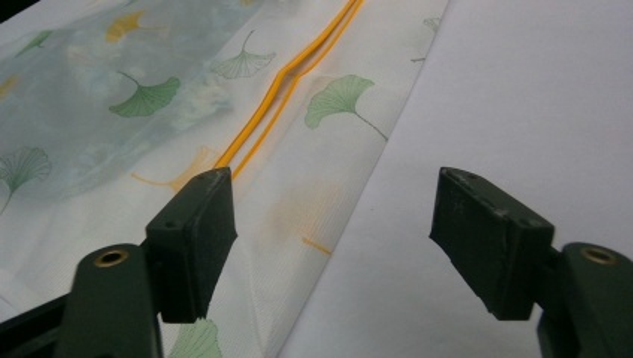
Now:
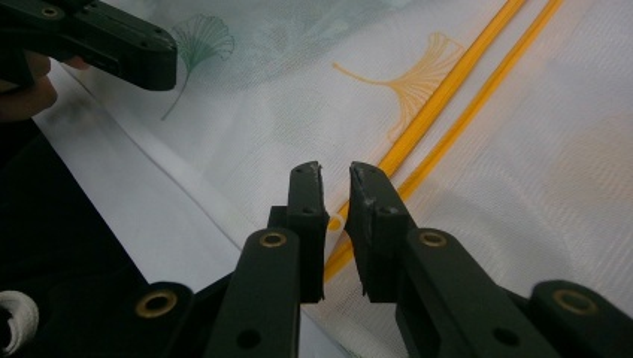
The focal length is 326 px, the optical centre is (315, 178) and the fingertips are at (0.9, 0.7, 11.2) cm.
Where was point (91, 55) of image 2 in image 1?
out of view
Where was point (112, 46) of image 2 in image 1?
out of view
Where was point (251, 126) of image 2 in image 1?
[64, 229]
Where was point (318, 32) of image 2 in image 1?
[129, 150]
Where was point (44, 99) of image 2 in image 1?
out of view
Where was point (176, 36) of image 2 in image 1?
[3, 165]
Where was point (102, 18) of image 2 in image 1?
out of view
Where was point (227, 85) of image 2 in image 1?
[43, 201]
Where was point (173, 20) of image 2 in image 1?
[2, 152]
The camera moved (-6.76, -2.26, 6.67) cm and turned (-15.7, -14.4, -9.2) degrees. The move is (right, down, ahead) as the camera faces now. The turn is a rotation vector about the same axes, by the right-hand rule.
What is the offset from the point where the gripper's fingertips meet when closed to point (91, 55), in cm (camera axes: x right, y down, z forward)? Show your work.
Match in image 1: out of view, so can't triangulate
Depth by eye ≈ 13.6 cm
Right of the camera ≈ -9.5 cm
Down from the camera ≈ -5.2 cm
From the fingertips = (right, down, depth) − fingertips = (-9.5, -5.2, 13.6) − (0.9, 0.7, 11.2) = (-10.4, -5.9, 2.4) cm
Between the fingers? no
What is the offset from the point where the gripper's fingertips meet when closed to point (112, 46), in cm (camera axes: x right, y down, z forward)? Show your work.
Match in image 1: out of view, so can't triangulate
Depth by eye ≈ 13.4 cm
Right of the camera ≈ -8.5 cm
Down from the camera ≈ -5.5 cm
From the fingertips = (right, down, depth) − fingertips = (-8.5, -5.5, 13.4) − (0.9, 0.7, 11.2) = (-9.4, -6.2, 2.2) cm
Between the fingers? no
